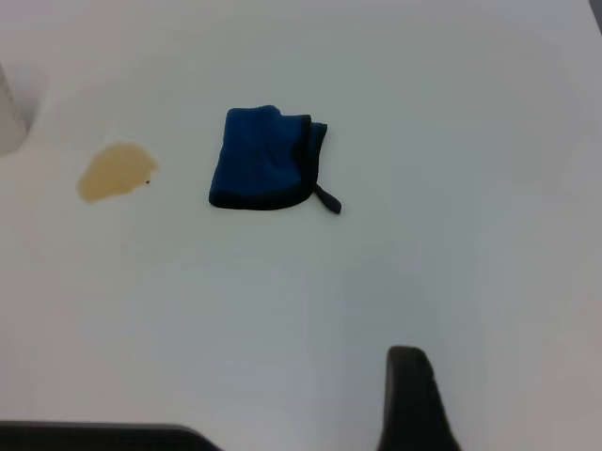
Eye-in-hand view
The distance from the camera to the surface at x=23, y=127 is 62.3 cm.
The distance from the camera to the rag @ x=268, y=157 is 58.9 cm.
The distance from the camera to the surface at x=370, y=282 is 52.0 cm.
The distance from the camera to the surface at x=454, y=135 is 60.6 cm.
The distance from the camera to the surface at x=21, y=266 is 54.5 cm.
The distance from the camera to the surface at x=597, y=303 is 50.1 cm.
